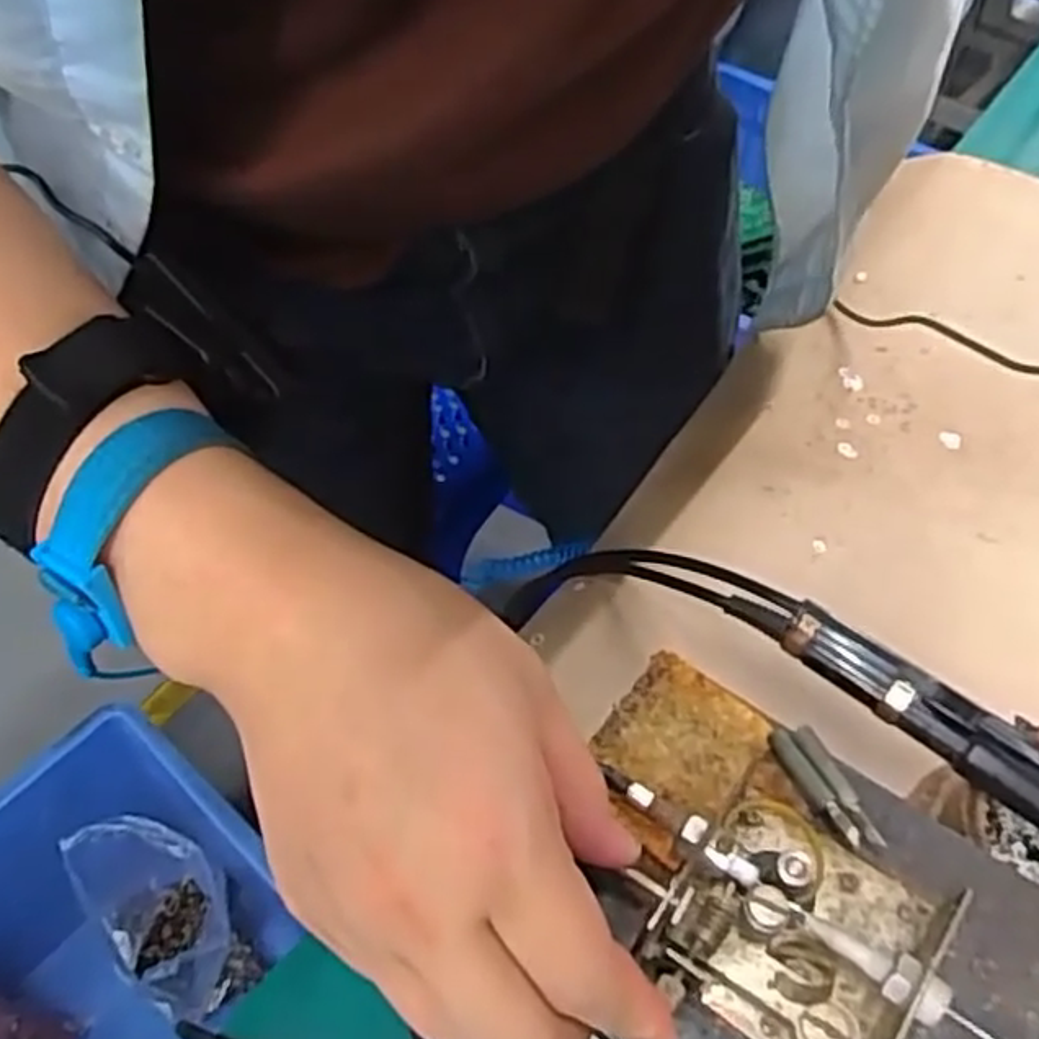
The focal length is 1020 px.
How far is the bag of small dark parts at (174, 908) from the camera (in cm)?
97.8
